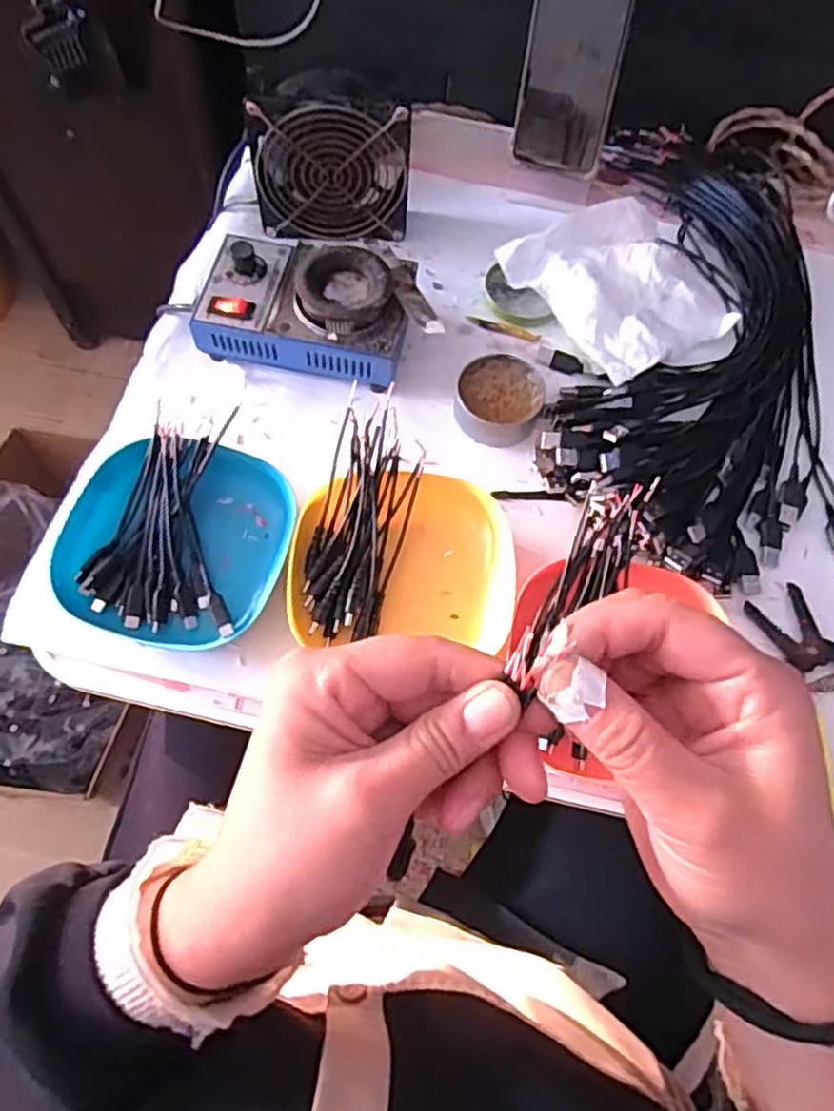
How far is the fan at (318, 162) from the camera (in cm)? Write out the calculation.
Edges: (253, 170), (409, 170)
True size ≈ 12.1 cm
Size in the image = 409 − 253 = 156 px
Focal length ≈ 720 px
Distance from the camera = focal length × true size ÷ size in the image = 720 × 12.1 ÷ 156 = 55.8 cm
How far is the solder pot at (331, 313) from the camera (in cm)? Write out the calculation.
Edges: (203, 286), (441, 332)
True size ≈ 18.2 cm
Size in the image = √((441 − 203)² + (332 − 286)²) = 242 px
Distance from the camera = focal length × true size ÷ size in the image = 720 × 18.2 ÷ 242 = 54.1 cm
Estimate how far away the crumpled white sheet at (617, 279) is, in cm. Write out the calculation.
Edges: (588, 206), (700, 363)
True size ≈ 15.5 cm
Size in the image = √((700 − 588)² + (363 − 206)²) = 193 px
Distance from the camera = focal length × true size ÷ size in the image = 720 × 15.5 ÷ 193 = 57.8 cm
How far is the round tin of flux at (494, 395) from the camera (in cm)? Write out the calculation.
Edges: (499, 353), (499, 448)
True size ≈ 7.0 cm
Size in the image = 448 − 353 = 95 px
Distance from the camera = focal length × true size ÷ size in the image = 720 × 7.0 ÷ 95 = 53.1 cm
